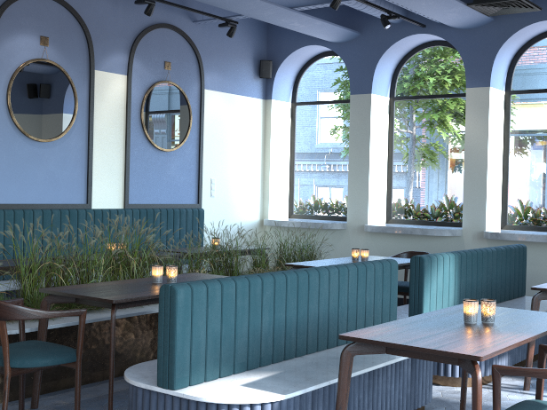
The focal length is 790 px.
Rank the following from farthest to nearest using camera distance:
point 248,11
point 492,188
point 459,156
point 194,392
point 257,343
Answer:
point 459,156, point 492,188, point 248,11, point 257,343, point 194,392

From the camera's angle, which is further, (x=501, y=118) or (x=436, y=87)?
(x=436, y=87)

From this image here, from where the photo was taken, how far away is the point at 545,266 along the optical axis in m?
8.73

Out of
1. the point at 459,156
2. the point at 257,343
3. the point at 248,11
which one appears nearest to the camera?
the point at 257,343

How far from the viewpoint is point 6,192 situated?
786 centimetres

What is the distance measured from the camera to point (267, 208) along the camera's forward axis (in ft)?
36.4

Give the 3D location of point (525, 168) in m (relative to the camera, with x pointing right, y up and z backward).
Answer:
(3.02, 0.44, -9.38)

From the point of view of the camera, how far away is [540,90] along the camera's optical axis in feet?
30.3

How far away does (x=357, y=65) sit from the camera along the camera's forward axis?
10.2 m

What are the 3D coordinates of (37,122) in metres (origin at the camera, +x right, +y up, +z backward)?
(-2.41, 0.85, -8.11)

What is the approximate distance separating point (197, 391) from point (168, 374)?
0.54 feet

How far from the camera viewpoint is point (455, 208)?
992cm

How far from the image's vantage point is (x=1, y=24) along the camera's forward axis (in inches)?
305

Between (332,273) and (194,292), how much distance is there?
1.22 meters

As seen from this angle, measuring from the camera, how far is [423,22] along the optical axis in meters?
9.64

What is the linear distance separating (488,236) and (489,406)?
3.88m

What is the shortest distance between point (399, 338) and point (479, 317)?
0.86m

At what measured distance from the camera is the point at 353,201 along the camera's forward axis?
10251 millimetres

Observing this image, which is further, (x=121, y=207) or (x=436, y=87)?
(x=436, y=87)

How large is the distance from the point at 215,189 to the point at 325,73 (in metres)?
2.36

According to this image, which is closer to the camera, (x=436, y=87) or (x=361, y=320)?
(x=361, y=320)

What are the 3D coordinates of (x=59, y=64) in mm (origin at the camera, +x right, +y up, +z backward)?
(-2244, 1481, -8318)

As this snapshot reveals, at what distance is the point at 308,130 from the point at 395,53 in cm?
181
